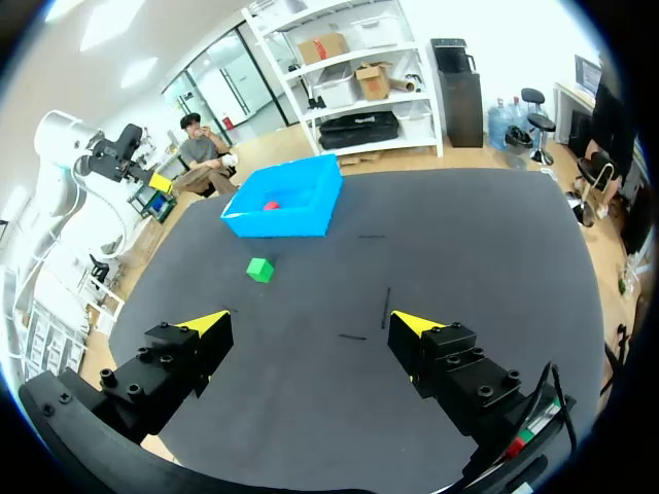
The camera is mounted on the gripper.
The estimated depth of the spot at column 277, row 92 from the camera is 304.8 centimetres.
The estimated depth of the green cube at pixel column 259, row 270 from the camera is 35.1 centimetres.
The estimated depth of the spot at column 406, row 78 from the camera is 131.9 centimetres.
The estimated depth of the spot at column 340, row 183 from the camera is 44.7 centimetres.
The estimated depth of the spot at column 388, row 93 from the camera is 127.8 centimetres.
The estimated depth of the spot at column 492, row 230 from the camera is 25.8 centimetres.
